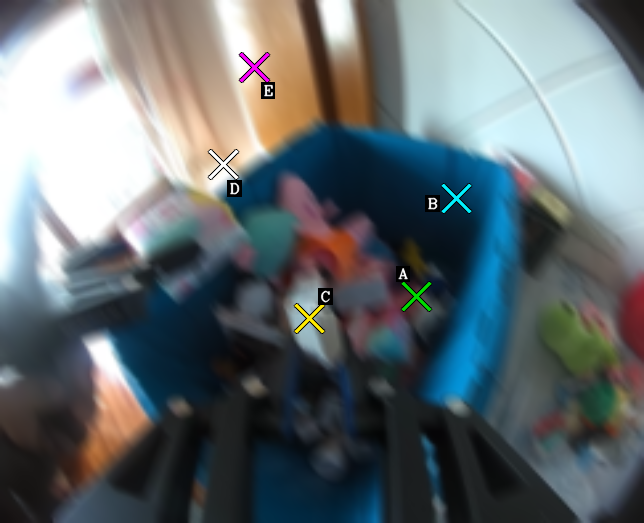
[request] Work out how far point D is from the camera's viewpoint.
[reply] 114.3 cm
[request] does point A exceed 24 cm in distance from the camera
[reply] yes
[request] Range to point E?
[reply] 52.7 cm
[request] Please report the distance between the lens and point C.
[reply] 9.6 cm
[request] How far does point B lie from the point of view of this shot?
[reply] 40.9 cm
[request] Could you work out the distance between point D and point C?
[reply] 129.8 cm
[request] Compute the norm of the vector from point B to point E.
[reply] 66.2 cm
